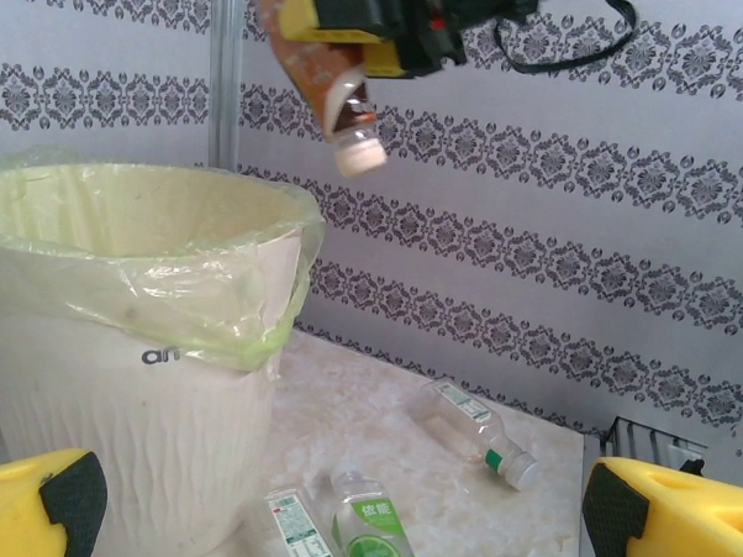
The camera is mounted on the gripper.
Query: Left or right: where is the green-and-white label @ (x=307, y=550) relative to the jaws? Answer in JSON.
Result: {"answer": "left"}
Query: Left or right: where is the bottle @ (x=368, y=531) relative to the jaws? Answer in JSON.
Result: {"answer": "right"}
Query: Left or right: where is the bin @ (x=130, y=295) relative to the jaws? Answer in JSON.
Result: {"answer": "left"}
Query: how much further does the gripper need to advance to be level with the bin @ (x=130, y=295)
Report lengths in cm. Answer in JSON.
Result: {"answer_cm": 18}
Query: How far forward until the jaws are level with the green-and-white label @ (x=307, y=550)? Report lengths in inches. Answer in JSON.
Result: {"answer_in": 7}
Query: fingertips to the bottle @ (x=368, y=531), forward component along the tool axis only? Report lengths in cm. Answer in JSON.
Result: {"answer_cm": 22}
